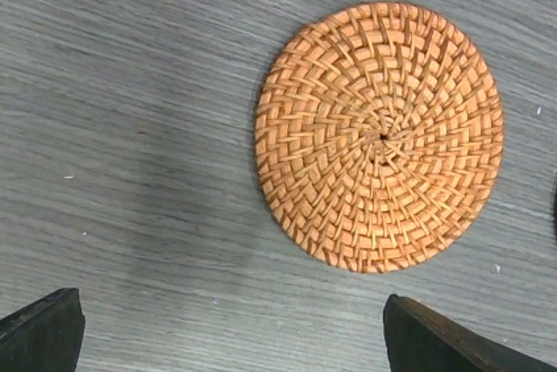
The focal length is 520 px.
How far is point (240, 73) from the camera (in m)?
0.20
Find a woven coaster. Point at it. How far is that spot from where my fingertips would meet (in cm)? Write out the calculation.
Where the fingertips would meet: pixel (232, 302), depth ≈ 14.9 cm
Woven coaster: pixel (378, 129), depth ≈ 20.5 cm
Ahead = object depth - fingertip depth = 20.5 - 14.9 = 5.6 cm
Right of the fingertips ≈ 5.7 cm
Down from the fingertips ≈ -6.2 cm
Distance = √(ahead² + right² + down²) = √(5.6² + 5.7² + (-6.2)²) = 10.1 cm
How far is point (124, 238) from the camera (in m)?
0.20
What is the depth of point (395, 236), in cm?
21.4
